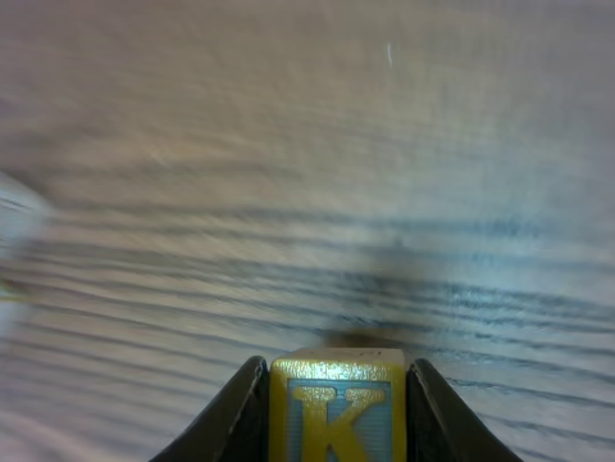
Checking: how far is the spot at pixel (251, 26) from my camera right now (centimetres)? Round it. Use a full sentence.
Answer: In camera coordinates, the spot at pixel (251, 26) has a depth of 18 cm.
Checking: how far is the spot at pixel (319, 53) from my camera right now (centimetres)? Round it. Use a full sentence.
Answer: In camera coordinates, the spot at pixel (319, 53) has a depth of 17 cm.
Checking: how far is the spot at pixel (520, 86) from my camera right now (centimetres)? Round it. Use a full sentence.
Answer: In camera coordinates, the spot at pixel (520, 86) has a depth of 15 cm.
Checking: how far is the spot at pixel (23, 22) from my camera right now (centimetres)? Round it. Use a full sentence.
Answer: In camera coordinates, the spot at pixel (23, 22) has a depth of 21 cm.
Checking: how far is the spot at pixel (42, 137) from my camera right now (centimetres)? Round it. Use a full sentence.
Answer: In camera coordinates, the spot at pixel (42, 137) has a depth of 19 cm.
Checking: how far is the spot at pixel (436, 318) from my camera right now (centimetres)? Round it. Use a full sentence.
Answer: In camera coordinates, the spot at pixel (436, 318) has a depth of 14 cm.
